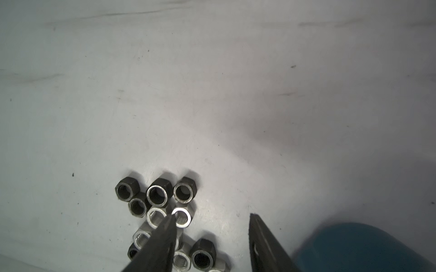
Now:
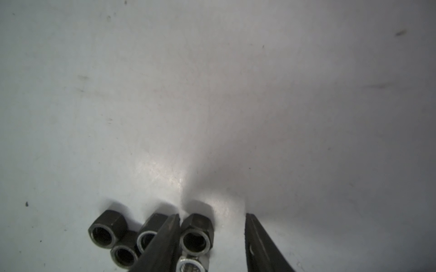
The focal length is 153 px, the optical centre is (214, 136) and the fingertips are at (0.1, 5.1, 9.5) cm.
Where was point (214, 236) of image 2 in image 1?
[197, 193]
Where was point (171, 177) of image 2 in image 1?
[170, 152]
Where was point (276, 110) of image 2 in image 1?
[232, 108]
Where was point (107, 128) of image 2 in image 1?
[132, 121]
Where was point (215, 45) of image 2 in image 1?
[197, 73]
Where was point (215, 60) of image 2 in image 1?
[197, 81]
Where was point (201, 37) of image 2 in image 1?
[189, 69]
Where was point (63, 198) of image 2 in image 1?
[98, 169]
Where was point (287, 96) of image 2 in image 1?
[237, 100]
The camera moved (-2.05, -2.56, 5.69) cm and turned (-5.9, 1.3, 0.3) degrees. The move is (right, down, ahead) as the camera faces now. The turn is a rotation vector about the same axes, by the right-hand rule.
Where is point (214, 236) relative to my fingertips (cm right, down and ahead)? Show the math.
Same point in image 1: (197, 193)
Lens distortion: small
With the camera's turn undone = (197, 193) rotated by (5.9, -1.3, -0.3) degrees = (194, 176)
Shift in y = 176 − 236 = -60 px
Pixels from centre = 176 − 136 = 40 px
Depth = (focal length × move down − pixels from centre × move ahead) / shift = (153 × (-2.56) − 40 × 5.69) / (-60) = (-391.68 − 227.6) / (-60) = -619.28 / (-60) = 10.3 cm
Right of the camera ≈ 0.0 cm
Down from the camera ≈ 6.3 cm
Offset = (right, down, depth) − fingertips = (0.0, 6.3, 10.3) − (0.1, 5.1, 9.5) = (-0.1, 1.2, 0.8) cm
Between the fingers? maybe
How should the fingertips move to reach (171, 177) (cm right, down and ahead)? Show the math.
Same point in image 1: (170, 152)
Lens distortion: small
With the camera's turn undone = (170, 152) rotated by (5.9, -1.3, -0.3) degrees = (167, 136)
Shift in y = 136 − 177 = -41 px
Pixels from centre = 136 − 136 = 0 px
Depth = (focal length × move down − pixels from centre × move ahead) / shift = (153 × (-2.56) − 0 × 5.69) / (-41) = (-391.68 − 0) / (-41) = -391.68 / (-41) = 9.6 cm
Right of the camera ≈ -2.7 cm
Down from the camera ≈ 2.4 cm
Offset = (right, down, depth) − fingertips = (-2.7, 2.4, 9.6) − (0.1, 5.1, 9.5) = (-2.8, -2.7, 0.1) cm
Between the fingers? no
